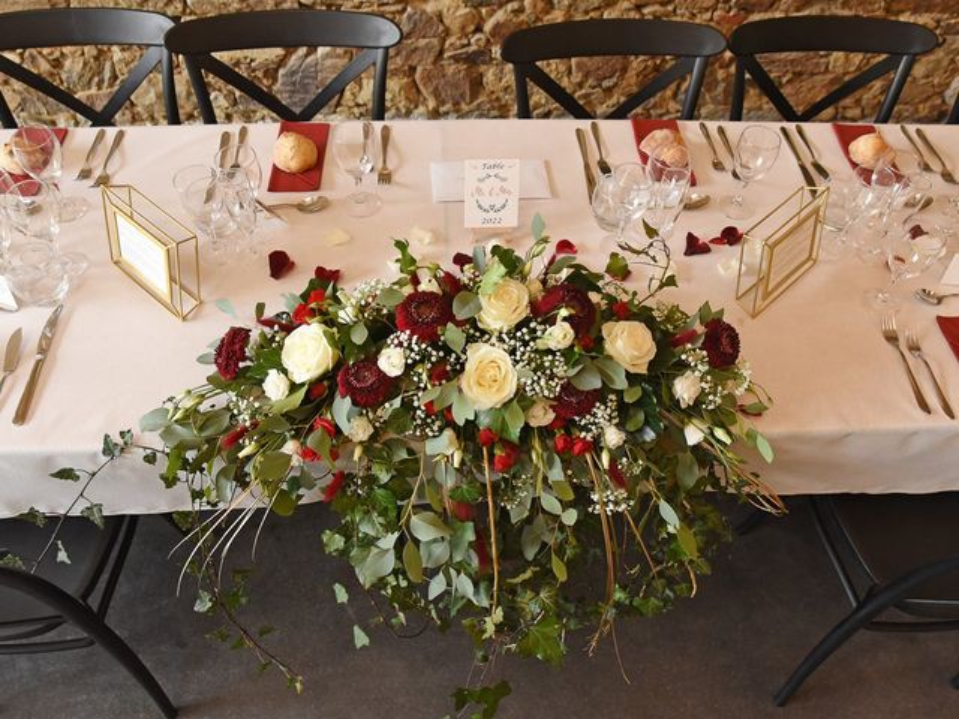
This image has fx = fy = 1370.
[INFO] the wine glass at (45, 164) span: 0.6 ft
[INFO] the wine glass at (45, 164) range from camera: 7.9 ft
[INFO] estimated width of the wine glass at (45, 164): 0.2 ft
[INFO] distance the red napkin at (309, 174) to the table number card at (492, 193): 1.3 ft
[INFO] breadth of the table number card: 0.3 ft
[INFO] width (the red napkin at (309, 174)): 0.3 ft
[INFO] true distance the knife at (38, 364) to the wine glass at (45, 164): 1.5 ft
